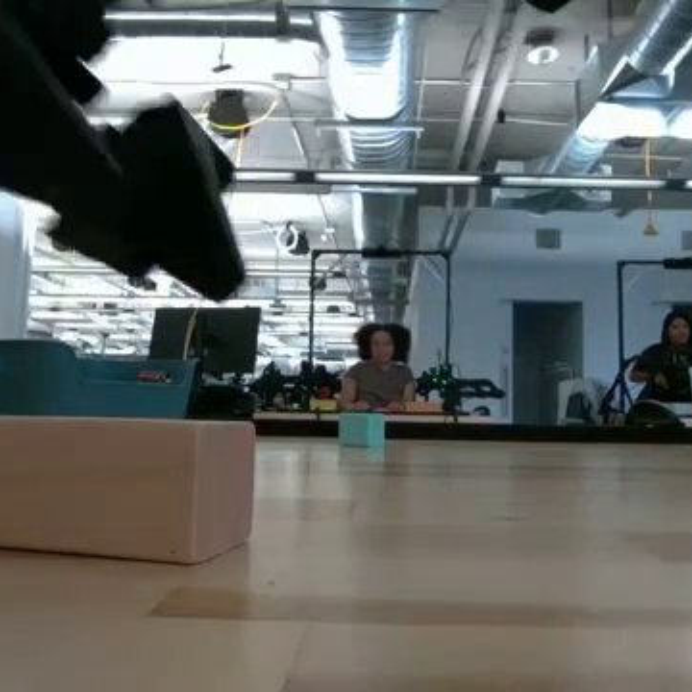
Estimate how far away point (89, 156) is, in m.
0.11
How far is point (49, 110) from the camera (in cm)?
11.5
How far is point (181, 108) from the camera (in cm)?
20.0
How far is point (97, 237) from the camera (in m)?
0.18
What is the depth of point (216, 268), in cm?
16.8
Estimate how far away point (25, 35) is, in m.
0.12
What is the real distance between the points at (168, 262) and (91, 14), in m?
0.09
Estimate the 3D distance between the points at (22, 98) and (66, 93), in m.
0.008
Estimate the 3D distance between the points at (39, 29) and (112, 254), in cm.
6.3
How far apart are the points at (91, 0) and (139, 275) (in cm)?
9.6
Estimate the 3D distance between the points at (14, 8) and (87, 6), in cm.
3.5
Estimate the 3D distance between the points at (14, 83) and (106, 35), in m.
0.10
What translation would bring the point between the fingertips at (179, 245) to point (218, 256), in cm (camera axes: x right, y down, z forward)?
0.2, -0.1, 2.7
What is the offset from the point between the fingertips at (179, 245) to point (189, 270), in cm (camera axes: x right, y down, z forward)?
-0.6, 0.2, 2.8
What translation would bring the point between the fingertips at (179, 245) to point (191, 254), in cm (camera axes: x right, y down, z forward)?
-0.6, -0.2, 2.9
